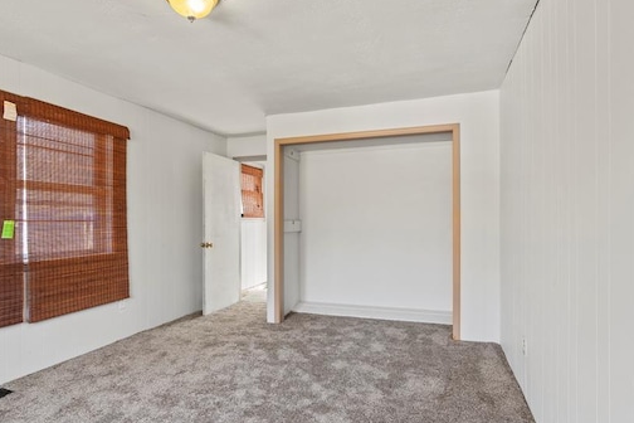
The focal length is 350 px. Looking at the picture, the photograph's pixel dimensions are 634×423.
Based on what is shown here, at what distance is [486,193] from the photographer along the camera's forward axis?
3323 mm

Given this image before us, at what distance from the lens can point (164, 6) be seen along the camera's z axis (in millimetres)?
2077

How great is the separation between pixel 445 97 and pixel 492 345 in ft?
7.95

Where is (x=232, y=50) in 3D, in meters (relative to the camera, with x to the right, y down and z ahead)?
(-0.62, -1.17, 2.60)

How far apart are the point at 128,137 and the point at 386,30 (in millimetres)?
2807

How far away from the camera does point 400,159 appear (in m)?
4.35

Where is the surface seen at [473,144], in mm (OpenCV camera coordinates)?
(1527, -651, 3379)

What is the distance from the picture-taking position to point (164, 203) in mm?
4185

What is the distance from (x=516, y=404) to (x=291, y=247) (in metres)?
2.97

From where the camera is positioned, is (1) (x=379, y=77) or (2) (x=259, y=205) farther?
(2) (x=259, y=205)

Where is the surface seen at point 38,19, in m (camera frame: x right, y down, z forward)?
(-1.72, -1.18, 2.23)

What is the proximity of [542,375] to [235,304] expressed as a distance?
3.95 metres

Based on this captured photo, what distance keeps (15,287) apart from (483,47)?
3.92 m

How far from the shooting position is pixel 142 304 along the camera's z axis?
382 centimetres

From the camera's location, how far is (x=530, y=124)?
2.15 metres

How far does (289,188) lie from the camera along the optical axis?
4.54 meters

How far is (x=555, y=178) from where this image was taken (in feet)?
5.51

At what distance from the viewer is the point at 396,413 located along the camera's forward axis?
2.09m

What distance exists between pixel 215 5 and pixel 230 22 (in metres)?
0.19

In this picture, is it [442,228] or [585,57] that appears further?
[442,228]

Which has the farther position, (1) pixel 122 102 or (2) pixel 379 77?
(1) pixel 122 102

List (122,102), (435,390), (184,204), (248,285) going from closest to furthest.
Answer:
(435,390) < (122,102) < (184,204) < (248,285)

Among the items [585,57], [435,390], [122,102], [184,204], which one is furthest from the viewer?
[184,204]
